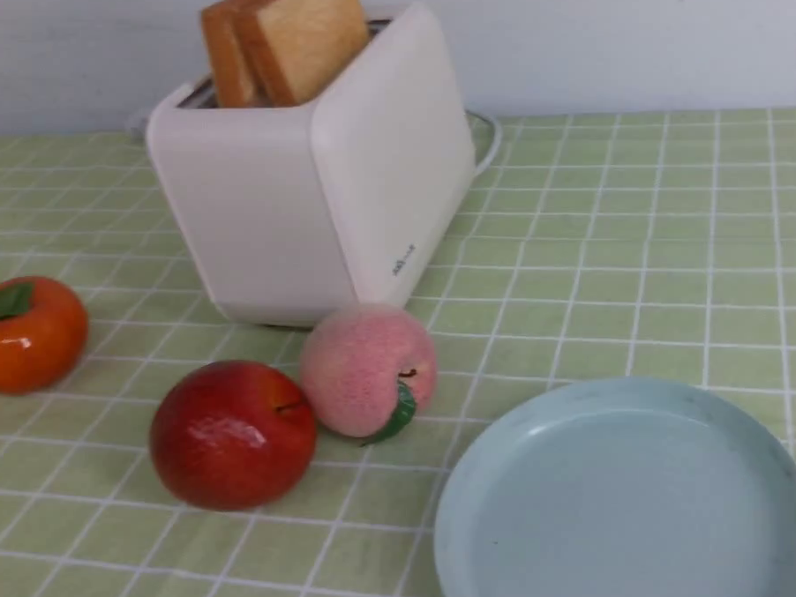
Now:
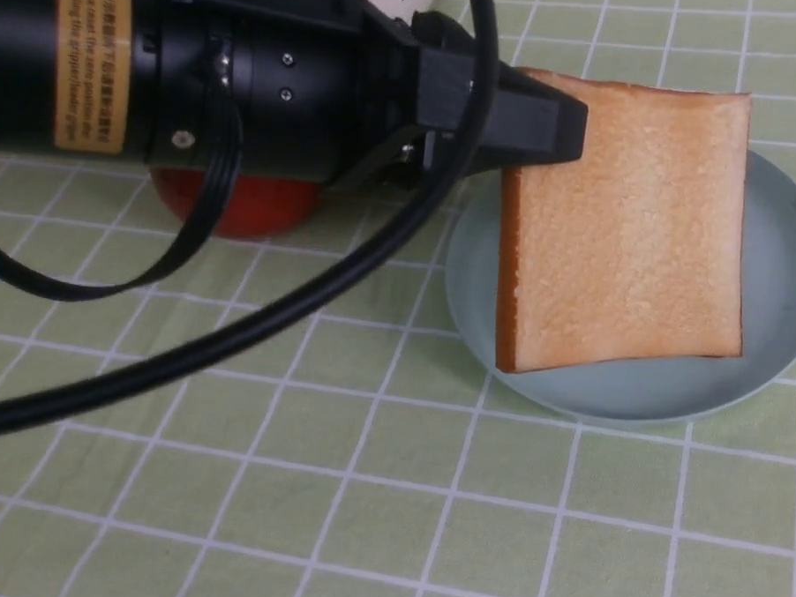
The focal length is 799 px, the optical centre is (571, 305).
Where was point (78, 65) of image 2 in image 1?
moved
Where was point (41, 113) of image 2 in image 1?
moved
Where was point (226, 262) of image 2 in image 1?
[218, 534]
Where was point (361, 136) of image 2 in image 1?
moved
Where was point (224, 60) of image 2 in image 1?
moved
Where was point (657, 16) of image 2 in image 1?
[628, 275]
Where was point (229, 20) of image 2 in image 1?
moved
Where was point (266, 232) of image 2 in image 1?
[258, 503]
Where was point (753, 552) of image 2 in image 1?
out of view
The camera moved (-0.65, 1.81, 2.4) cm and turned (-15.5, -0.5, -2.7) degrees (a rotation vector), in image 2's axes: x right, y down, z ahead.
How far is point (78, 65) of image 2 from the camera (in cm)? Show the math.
Match in image 1: it moved, so can't triangulate
Depth by eye ≈ 20.5 cm
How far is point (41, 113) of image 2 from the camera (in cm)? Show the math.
Match in image 1: it moved, so can't triangulate
Depth by eye ≈ 20.8 cm
